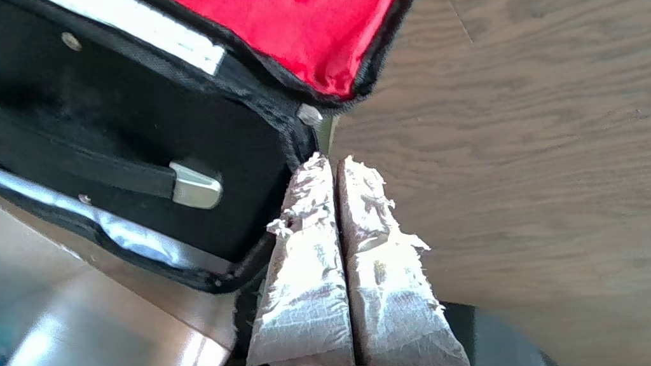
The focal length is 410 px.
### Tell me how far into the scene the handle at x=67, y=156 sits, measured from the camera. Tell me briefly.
The depth is 0.251 m.

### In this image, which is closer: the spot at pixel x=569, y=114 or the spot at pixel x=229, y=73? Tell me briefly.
It's the spot at pixel x=229, y=73.

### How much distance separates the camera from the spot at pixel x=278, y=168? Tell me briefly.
Depth: 0.249 m.

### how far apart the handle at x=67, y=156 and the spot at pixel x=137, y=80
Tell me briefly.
approx 0.084 m

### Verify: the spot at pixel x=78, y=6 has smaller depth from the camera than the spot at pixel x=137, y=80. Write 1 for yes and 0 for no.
1

